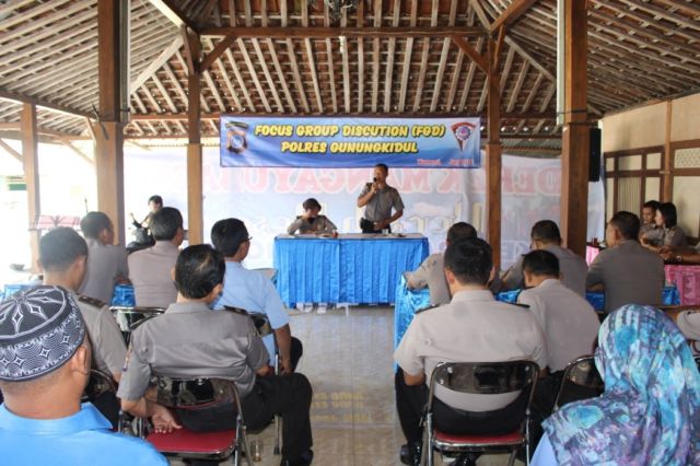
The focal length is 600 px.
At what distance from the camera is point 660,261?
13.5 ft

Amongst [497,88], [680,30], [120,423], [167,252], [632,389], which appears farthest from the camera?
[497,88]

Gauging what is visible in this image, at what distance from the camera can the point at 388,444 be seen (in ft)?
11.7

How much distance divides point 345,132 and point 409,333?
7786mm

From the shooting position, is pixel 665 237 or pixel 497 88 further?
pixel 497 88

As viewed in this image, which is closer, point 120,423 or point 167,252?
point 120,423

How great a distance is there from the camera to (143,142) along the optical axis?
47.5 feet

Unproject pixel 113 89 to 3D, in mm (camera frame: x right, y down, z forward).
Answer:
(-1994, -1211, 5094)

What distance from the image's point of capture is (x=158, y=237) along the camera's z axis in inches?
161

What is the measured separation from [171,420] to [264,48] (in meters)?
8.92

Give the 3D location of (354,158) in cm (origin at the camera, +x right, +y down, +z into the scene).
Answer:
(8, -126, 1017)

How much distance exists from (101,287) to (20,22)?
17.1 feet

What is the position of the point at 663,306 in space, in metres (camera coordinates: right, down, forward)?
(1.70, 0.40, 3.28)

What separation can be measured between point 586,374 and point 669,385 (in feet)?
3.49

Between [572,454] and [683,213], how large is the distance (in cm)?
904

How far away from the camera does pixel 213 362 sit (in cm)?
241

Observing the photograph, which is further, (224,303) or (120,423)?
(224,303)

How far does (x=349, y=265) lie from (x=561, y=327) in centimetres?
459

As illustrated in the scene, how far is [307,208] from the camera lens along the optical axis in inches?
305

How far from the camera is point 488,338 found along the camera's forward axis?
243 centimetres

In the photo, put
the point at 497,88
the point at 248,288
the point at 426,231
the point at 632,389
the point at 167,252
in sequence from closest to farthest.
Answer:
1. the point at 632,389
2. the point at 248,288
3. the point at 167,252
4. the point at 497,88
5. the point at 426,231

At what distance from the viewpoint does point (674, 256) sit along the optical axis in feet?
21.8

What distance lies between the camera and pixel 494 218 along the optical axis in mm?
9398
